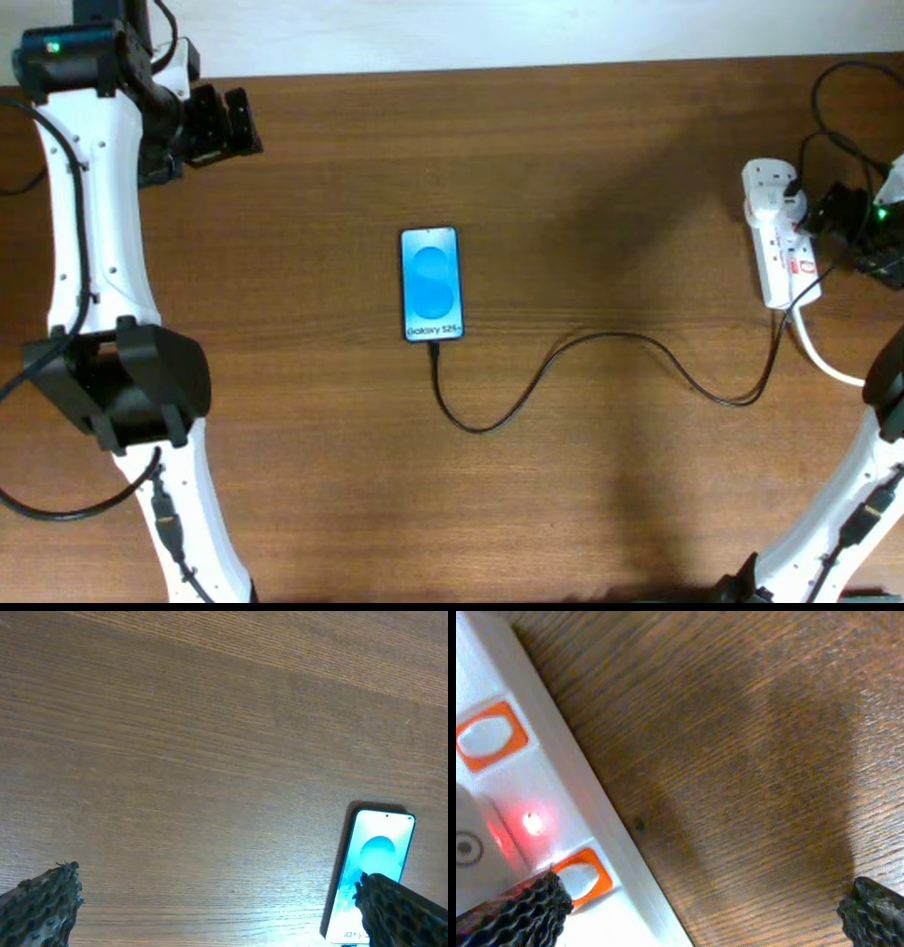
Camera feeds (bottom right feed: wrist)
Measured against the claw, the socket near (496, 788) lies left.
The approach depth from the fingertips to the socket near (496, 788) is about 1.3 centimetres.
